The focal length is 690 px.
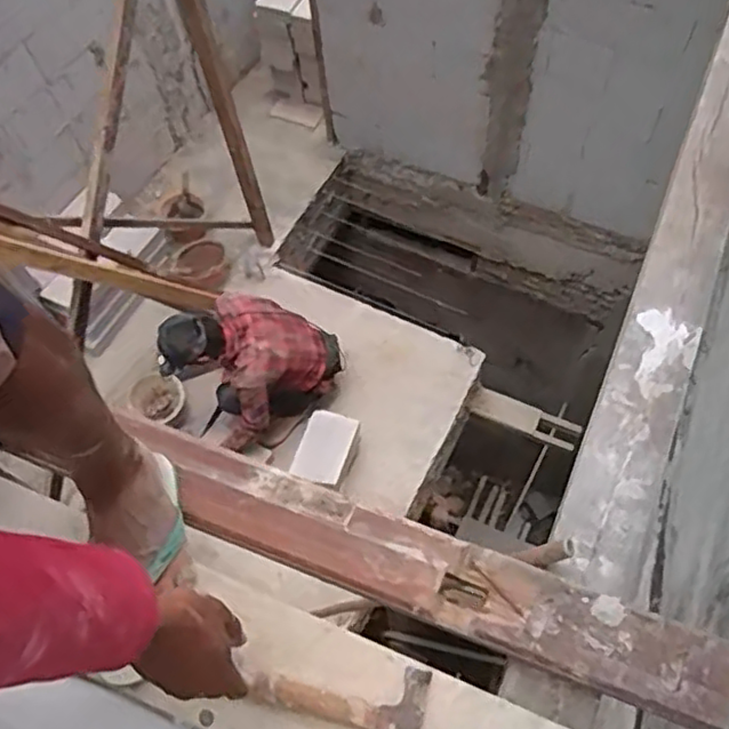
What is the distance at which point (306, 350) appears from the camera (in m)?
2.761

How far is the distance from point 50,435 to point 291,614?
33.8 cm

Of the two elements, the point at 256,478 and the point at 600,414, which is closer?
the point at 256,478

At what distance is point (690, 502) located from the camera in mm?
2126

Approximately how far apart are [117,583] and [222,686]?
0.536 feet

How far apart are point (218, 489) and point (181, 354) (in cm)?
176.4

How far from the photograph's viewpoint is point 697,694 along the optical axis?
743 mm

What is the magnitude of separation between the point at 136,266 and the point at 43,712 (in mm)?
1644

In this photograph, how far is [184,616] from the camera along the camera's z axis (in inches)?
21.51

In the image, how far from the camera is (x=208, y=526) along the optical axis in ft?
2.912

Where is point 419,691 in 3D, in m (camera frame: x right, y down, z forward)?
(0.062, 0.354, 0.740)

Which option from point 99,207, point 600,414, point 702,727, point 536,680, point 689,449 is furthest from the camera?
point 99,207

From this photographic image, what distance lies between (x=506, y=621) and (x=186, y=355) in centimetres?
195.9

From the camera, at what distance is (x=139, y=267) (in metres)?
2.748

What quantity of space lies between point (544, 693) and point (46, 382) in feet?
2.139

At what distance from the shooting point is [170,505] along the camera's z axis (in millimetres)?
852

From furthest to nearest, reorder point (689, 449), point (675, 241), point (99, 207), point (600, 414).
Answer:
point (99, 207) > point (689, 449) > point (675, 241) > point (600, 414)

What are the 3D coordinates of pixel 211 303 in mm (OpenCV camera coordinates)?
(-596, -242, 2839)

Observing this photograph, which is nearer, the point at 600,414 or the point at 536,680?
the point at 536,680

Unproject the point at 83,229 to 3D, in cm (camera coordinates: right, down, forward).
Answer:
(-97.9, -47.7, 256.7)

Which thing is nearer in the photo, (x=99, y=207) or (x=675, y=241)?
(x=675, y=241)

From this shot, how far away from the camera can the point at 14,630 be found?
1.312ft

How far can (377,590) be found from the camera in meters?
0.829
